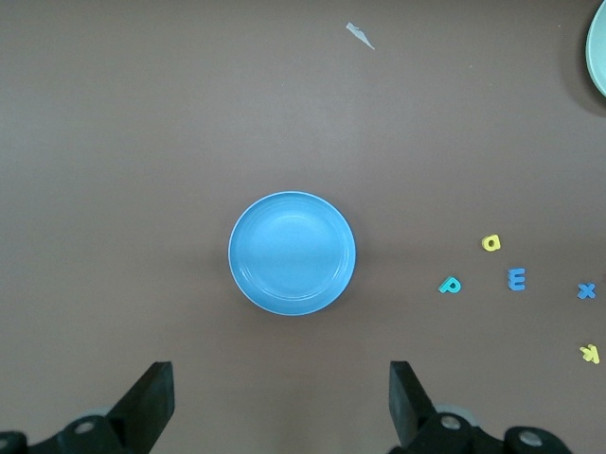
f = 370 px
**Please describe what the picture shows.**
The picture shows a blue plate on a plain grey-brown surface, with small colourful letters to its right, part of a pale aqua round item at the upper right, a small pale scrap at the top, and two dark gripper fingers at the bottom.

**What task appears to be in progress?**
Possibly sorting or moving tabletop items.

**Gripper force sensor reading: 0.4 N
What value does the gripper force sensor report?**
The gripper force sensor reports 0.4 N.

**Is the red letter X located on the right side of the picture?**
Yes, but it is blue.

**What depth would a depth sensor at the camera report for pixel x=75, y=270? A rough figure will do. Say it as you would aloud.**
Sixty centimetres.

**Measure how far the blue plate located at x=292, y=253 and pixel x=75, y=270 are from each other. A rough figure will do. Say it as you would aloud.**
Thirty-six centimetres.

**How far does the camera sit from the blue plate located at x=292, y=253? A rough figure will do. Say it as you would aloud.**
Fifty-nine centimetres.

